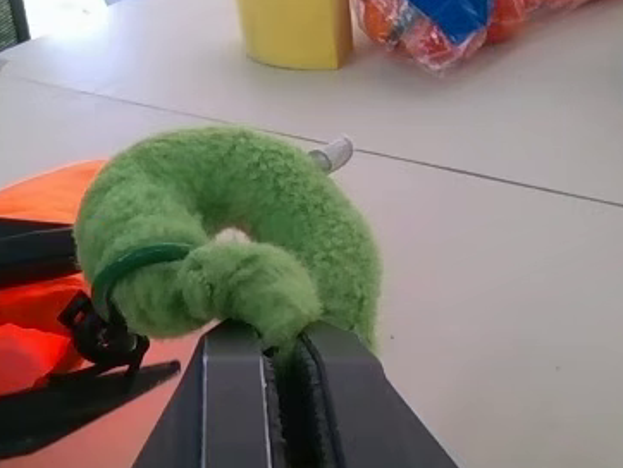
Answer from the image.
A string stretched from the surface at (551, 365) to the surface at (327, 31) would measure 32 centimetres.
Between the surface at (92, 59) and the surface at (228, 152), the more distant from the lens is the surface at (92, 59).
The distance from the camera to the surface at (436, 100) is 40 centimetres.
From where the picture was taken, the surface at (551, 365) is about 22 centimetres away.
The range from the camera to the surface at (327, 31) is 47 centimetres.
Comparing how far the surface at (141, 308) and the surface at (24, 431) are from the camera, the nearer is the surface at (141, 308).
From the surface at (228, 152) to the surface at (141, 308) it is 3 centimetres.
